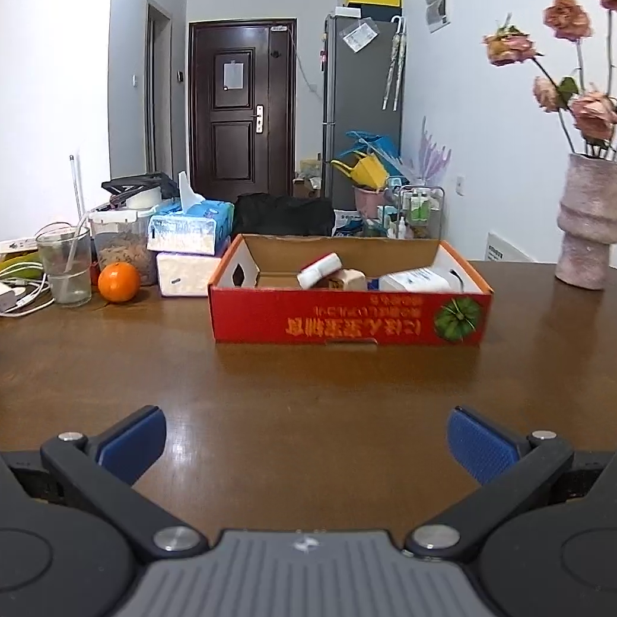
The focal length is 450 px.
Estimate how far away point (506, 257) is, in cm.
154.4
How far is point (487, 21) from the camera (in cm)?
151.3
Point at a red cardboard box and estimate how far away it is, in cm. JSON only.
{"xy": [258, 302], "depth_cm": 49.5}
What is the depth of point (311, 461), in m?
0.34
